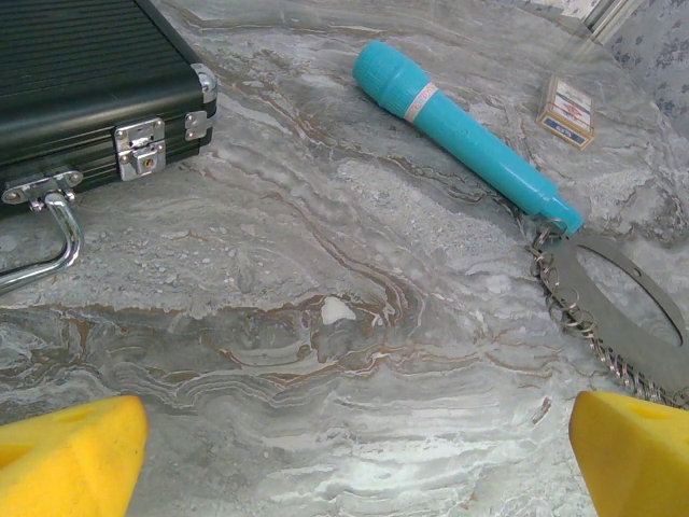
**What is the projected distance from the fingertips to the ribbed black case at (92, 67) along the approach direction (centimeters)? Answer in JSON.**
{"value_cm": 16.1}

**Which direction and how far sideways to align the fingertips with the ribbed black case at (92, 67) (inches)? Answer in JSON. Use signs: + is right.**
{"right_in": -5.2}

